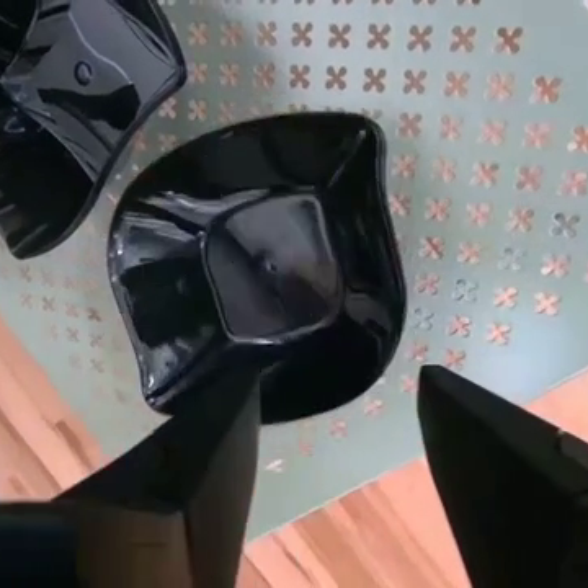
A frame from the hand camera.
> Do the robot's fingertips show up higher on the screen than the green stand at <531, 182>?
no
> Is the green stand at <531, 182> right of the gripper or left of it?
right
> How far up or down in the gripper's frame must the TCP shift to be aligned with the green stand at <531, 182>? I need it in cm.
up: 3.4 centimeters
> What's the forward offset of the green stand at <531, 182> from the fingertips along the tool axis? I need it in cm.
4.7 centimeters
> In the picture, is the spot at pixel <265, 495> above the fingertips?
no
